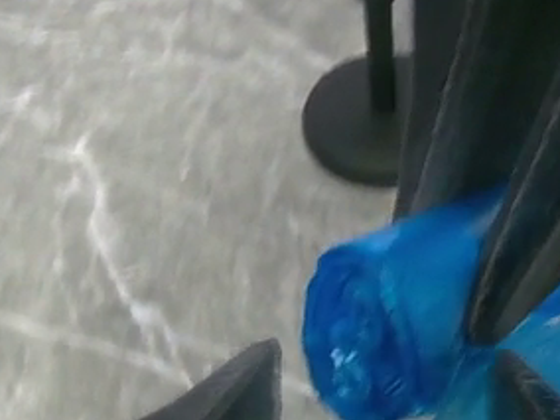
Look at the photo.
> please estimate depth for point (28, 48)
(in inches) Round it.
That's 24in.
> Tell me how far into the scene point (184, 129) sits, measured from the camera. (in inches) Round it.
21in from the camera.
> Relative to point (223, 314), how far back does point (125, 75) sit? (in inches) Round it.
It's 5in farther away.
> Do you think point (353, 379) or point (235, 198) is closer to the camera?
Looks like point (353, 379).
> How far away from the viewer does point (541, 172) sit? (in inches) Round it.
Roughly 4in from the viewpoint.
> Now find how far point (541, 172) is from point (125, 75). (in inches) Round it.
Best guess: 20in.
